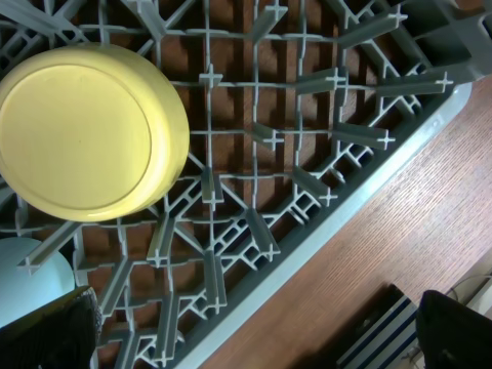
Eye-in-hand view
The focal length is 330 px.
**Which way and how far, horizontally and vertically, to line the fingers up with the yellow bowl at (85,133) in m? Digits only. Count right and up as positive.**
-0.097, 0.019

**How far am I from the rack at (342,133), measured at the fingertips in m? Digits only.**
0.211

**Distance the end effector must still advance to draw even with the yellow bowl in m? Digits only.**
0.109

